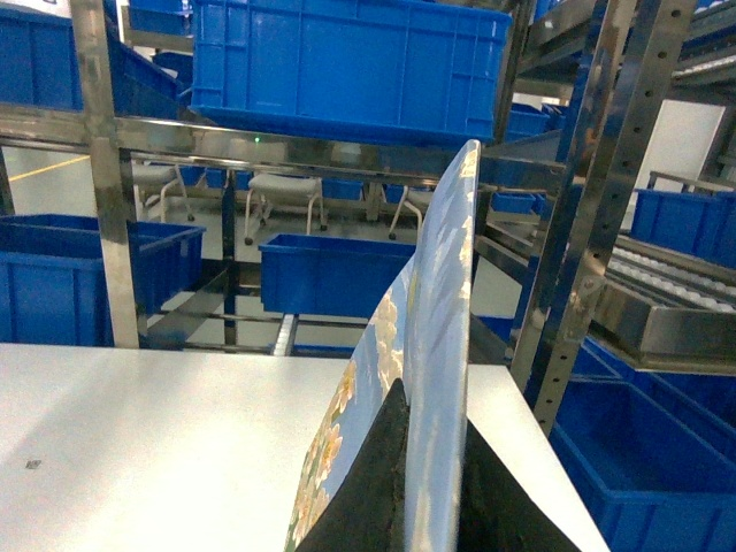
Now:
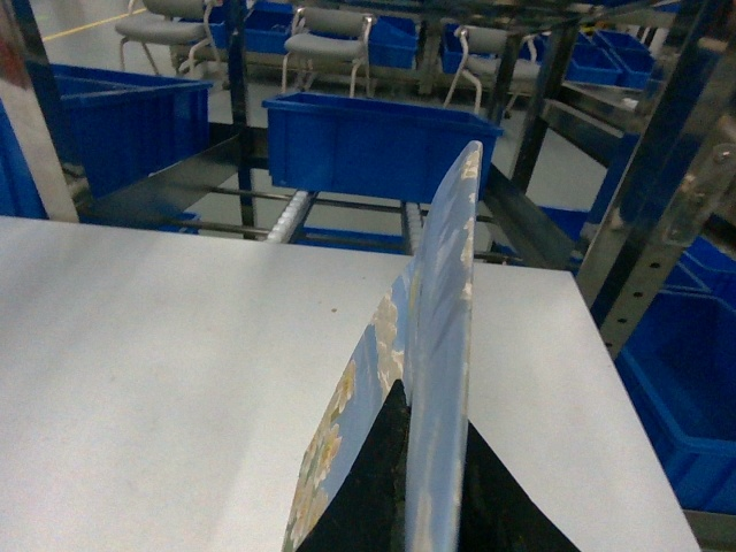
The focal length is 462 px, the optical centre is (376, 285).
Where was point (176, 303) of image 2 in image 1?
[229, 403]
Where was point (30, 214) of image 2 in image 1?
[87, 342]
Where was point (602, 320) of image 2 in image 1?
[534, 401]
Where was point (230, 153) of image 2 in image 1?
[221, 284]
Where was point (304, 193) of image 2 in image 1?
[291, 316]
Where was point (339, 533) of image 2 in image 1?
on the gripper
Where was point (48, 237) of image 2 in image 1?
[119, 361]
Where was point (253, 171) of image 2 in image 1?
[237, 298]
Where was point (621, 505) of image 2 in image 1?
[551, 512]
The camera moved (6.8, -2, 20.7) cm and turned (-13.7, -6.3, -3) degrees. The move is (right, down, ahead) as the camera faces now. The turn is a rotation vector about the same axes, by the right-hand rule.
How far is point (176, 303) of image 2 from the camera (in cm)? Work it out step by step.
Match in image 1: (229, 403)
Lens distortion: small
Corrected for the turn = (229, 403) rotated by (13.7, 6.3, 3) degrees = (284, 282)
Shift in x = 284 - 176 = 108 px
Pixels from centre = 284 - 376 = -92 px
Depth = (focal length × move right - pixels from centre × move ahead) / shift = (462 × 6.8 - (-92) × 20.7) / 108 = (3141.6 - (-1904.4)) / 108 = 5046 / 108 = 46.7 cm
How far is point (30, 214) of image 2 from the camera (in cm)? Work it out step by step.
Match in image 1: (87, 342)
Lens distortion: small
Corrected for the turn = (87, 342) rotated by (13.7, 6.3, 3) degrees = (153, 218)
Shift in x = 153 - 30 = 123 px
Pixels from centre = 153 - 376 = -223 px
Depth = (focal length × move right - pixels from centre × move ahead) / shift = (462 × 6.8 - (-223) × 20.7) / 123 = (3141.6 - (-4616.1)) / 123 = 7757.7 / 123 = 63.1 cm
